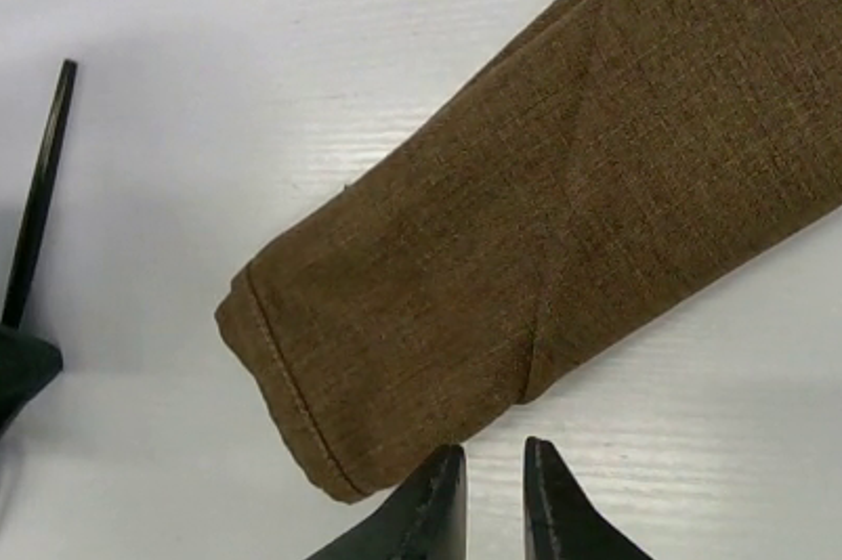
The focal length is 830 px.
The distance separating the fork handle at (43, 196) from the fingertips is 25.6cm.
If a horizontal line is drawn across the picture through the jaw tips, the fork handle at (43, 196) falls above it.
